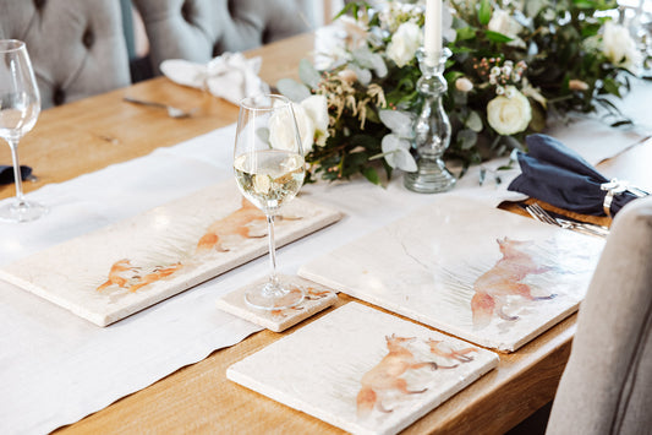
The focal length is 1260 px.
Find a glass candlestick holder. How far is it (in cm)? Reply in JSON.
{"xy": [431, 128], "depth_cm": 154.5}
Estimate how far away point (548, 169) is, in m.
1.517
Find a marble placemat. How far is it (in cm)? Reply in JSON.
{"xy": [467, 272], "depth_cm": 133.6}
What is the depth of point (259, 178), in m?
1.243
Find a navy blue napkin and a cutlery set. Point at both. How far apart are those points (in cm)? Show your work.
Navy blue napkin: pixel (563, 178), depth ≈ 150.2 cm
Cutlery set: pixel (565, 222), depth ≈ 145.9 cm
Gap across the image ≈ 5.3 cm
Depth gap = 150.2 − 145.9 = 4.3 cm
Distance = √(gap across the image² + depth gap²) = √(5.3² + 4.3²) = 6.8 cm
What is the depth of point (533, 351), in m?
1.227
